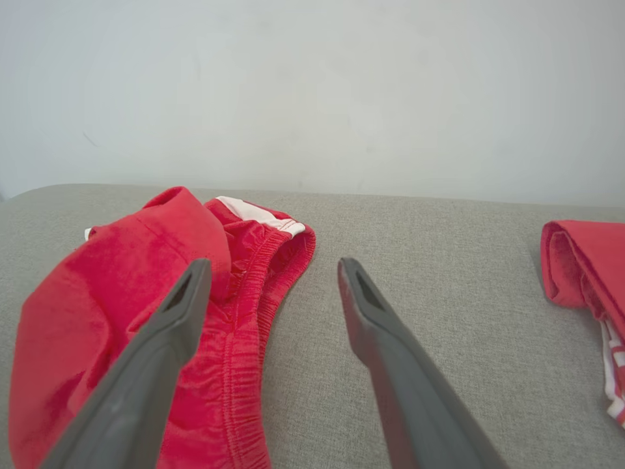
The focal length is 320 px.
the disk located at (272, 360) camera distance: Disk not visible.
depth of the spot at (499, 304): 229 millimeters.
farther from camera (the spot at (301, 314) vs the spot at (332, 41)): The spot at (332, 41).
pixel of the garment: (128, 292)
